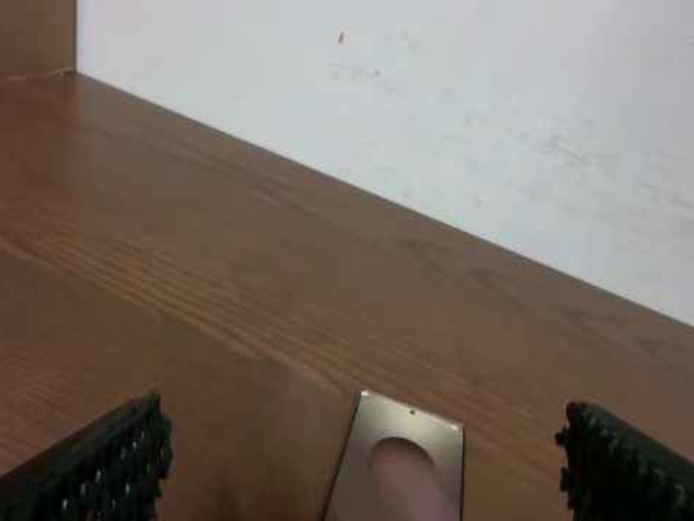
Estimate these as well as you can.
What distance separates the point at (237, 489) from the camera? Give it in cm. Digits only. 25
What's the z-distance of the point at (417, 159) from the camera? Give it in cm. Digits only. 59
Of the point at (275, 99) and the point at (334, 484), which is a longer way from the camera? point at (275, 99)
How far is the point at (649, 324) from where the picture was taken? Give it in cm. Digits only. 54
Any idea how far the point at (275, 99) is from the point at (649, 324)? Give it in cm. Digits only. 54
